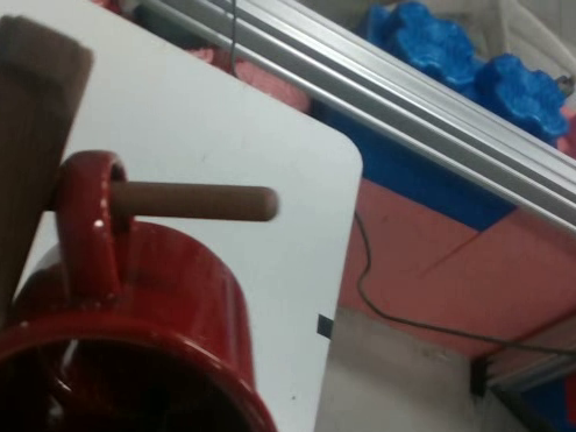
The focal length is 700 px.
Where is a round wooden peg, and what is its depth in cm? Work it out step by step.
Pixel: (204, 202)
Edges: (110, 198), (279, 205)
Apparent size = √((279 - 110)² + (205 - 198)²) = 169 px
Physical size ≈ 4.6 cm
Depth = focal length · physical size / apparent size = 700 · 4.6 / 169 = 19.1 cm
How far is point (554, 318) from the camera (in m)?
1.218
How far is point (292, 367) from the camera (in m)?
0.529
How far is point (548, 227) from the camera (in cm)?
103.3
